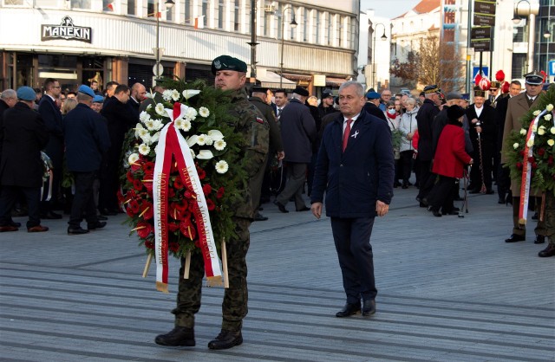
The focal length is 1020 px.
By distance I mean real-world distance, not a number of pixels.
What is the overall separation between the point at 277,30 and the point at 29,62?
1884 centimetres

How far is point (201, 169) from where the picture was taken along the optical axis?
691 centimetres

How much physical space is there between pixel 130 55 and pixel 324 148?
40.6 meters

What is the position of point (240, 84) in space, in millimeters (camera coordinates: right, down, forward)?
(-269, -705, 7414)

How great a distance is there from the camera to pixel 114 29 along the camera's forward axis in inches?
1884

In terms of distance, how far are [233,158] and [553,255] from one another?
6362 mm

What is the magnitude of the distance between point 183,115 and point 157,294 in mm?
2774

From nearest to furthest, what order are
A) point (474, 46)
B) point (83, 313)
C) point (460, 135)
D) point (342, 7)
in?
point (83, 313), point (460, 135), point (474, 46), point (342, 7)

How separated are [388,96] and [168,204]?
60.9ft

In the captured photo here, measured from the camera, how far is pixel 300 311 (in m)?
8.58

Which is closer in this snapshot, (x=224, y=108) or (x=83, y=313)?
(x=224, y=108)

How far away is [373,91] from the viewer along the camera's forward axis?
63.4 feet

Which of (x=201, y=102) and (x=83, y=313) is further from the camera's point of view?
(x=83, y=313)

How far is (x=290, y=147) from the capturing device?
17.0 m

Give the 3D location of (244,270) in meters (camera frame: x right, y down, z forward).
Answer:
(-0.23, 0.64, 7.25)

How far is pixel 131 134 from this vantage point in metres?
15.0

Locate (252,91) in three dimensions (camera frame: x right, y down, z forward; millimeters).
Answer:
(-385, -1398, 15852)

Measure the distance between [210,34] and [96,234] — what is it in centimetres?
4140

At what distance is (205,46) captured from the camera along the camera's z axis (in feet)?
178

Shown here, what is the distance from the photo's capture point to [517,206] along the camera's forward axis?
13273mm

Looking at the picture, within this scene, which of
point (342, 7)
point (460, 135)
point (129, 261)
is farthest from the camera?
point (342, 7)

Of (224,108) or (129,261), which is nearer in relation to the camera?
(224,108)

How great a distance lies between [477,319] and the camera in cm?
841
